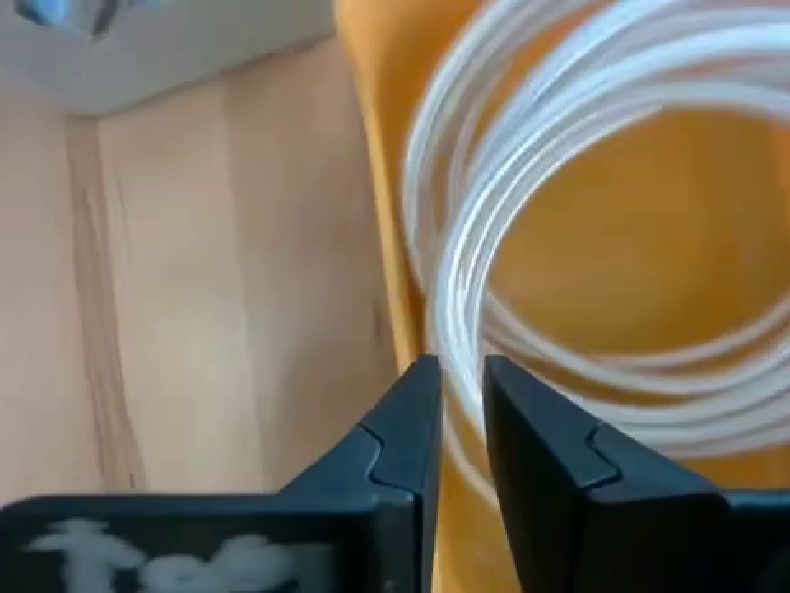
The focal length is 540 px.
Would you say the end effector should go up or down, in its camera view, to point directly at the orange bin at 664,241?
up

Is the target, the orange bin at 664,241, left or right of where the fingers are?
right

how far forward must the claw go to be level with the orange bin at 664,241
2.9 inches

